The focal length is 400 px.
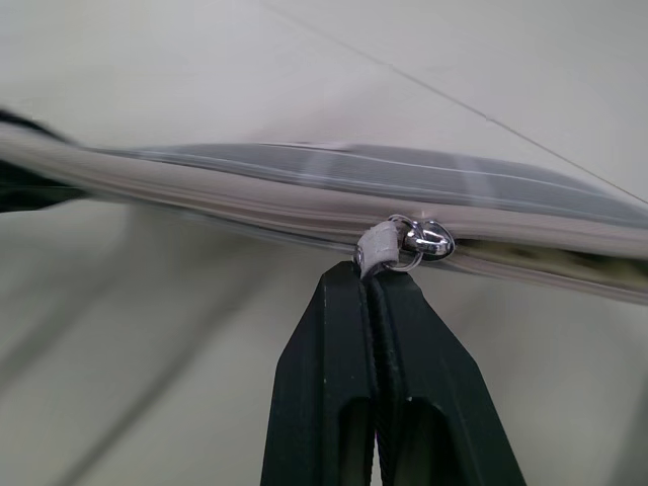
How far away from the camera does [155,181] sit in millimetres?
92

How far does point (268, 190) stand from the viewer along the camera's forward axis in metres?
0.090

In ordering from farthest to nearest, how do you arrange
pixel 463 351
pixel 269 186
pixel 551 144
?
pixel 551 144 > pixel 269 186 > pixel 463 351

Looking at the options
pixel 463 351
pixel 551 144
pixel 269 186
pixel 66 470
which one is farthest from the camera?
pixel 551 144

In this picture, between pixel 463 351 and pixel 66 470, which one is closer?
pixel 463 351

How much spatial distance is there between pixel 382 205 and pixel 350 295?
0.025 meters

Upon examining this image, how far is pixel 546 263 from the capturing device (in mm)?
86

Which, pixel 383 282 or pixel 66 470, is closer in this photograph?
pixel 383 282

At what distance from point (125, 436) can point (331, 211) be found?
4.49 inches

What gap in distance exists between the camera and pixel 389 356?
2.50 inches

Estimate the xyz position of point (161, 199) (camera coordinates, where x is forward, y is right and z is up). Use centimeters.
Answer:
(9.3, -3.7, 1.0)

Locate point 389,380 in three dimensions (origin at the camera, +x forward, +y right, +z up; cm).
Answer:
(6.2, 1.1, -2.1)

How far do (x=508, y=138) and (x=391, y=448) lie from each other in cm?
23.1

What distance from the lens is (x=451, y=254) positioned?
0.289ft

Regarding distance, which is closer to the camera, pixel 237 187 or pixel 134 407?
pixel 237 187

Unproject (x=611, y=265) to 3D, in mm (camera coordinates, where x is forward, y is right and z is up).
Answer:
(85, 63, -5)

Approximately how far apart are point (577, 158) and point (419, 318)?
219 mm

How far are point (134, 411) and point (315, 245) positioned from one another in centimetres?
10.1

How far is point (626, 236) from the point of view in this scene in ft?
0.258

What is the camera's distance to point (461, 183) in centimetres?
9.8

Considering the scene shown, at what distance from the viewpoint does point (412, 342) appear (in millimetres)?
65

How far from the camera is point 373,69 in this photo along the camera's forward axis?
0.294 m
